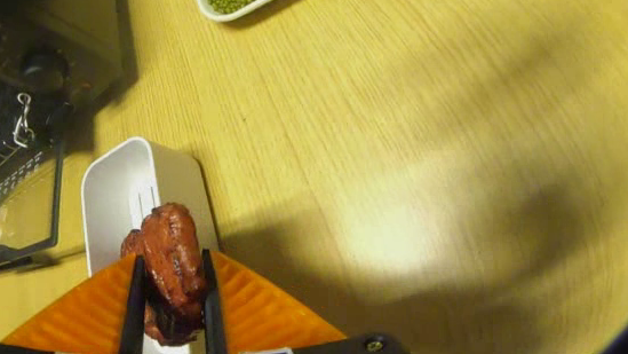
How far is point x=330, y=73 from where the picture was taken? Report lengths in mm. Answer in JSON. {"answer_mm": 191}
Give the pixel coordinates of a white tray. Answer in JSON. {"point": [129, 198]}
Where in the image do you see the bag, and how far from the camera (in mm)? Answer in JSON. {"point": null, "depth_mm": null}
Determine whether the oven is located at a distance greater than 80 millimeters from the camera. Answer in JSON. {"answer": true}
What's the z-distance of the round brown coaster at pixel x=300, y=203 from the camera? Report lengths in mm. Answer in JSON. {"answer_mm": null}
